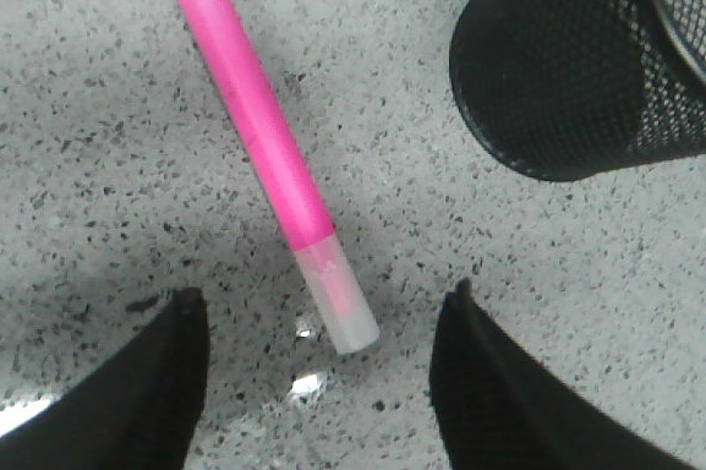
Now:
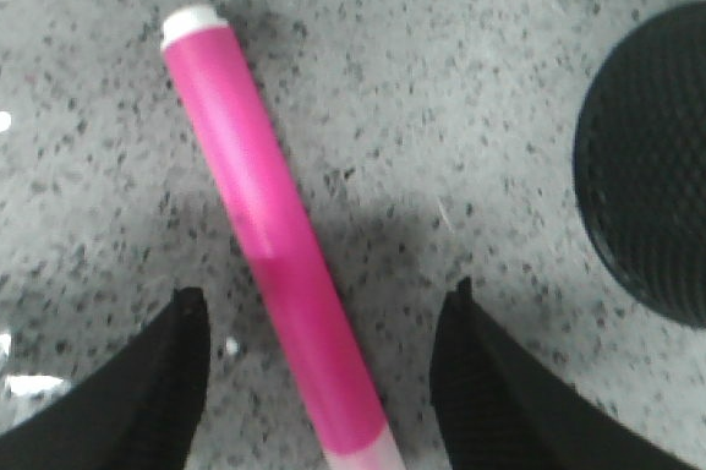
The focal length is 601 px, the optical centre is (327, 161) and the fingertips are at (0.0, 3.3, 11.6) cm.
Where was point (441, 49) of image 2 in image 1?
out of view
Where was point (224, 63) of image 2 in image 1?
out of view
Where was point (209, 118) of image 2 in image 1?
[209, 29]
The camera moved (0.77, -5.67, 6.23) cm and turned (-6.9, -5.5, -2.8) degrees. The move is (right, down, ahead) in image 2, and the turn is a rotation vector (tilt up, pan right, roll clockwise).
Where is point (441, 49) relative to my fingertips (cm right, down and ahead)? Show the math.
Match in image 1: out of view, so can't triangulate
Estimated depth ~ 14.5 cm
Right of the camera = (x - centre x) * depth / focal length = (441 - 327) * 14.5 / 601 = 2.8 cm
Down from the camera = (y - centre y) * depth / focal length = (49 - 161) * 14.5 / 601 = -2.7 cm
Offset = (right, down, depth) - fingertips = (2.8, -2.7, 14.5) - (0.0, 3.3, 11.6) = (2.8, -6.0, 2.9) cm
If I closed now, would that point be between the fingertips? no
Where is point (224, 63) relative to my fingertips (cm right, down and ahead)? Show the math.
Match in image 1: out of view, so can't triangulate
Estimated depth ~ 12.4 cm
Right of the camera = (x - centre x) * depth / focal length = (224 - 327) * 12.4 / 601 = -2.1 cm
Down from the camera = (y - centre y) * depth / focal length = (63 - 161) * 12.4 / 601 = -2.0 cm
Offset = (right, down, depth) - fingertips = (-2.1, -2.0, 12.4) - (0.0, 3.3, 11.6) = (-2.1, -5.3, 0.8) cm
If I closed now, would that point be between the fingertips? no
